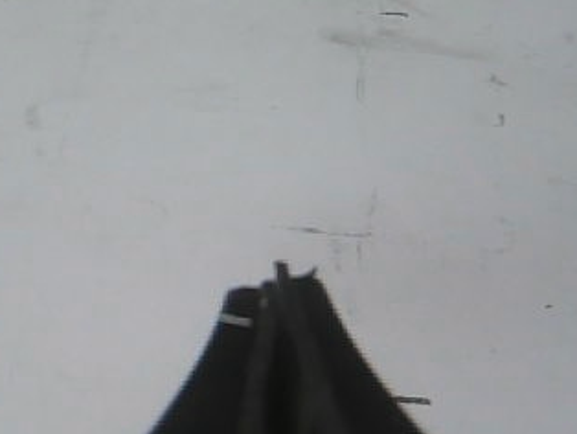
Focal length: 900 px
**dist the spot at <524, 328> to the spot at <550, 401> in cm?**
Close to 3.0 cm.

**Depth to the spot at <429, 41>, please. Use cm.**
It's 46.0 cm away.

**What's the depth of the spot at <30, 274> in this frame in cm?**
Maybe 37.9 cm.

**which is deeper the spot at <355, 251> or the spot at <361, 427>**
That's the spot at <355, 251>.

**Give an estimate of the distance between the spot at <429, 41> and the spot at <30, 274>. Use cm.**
Roughly 22.7 cm.

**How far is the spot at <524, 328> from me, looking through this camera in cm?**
I'd say 36.3 cm.

